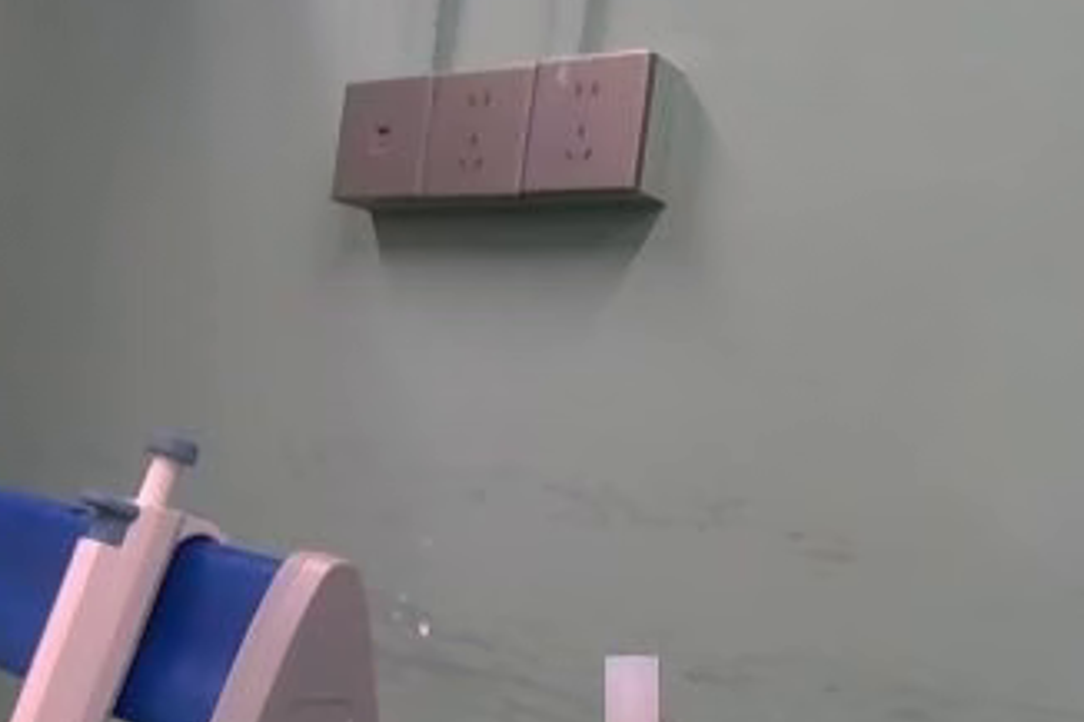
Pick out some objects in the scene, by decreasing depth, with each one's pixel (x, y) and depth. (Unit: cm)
1. wall power outlet: [384, 121]; 92.0 cm
2. wall power outlet: [477, 144]; 86.6 cm
3. wall power outlet: [596, 124]; 80.8 cm

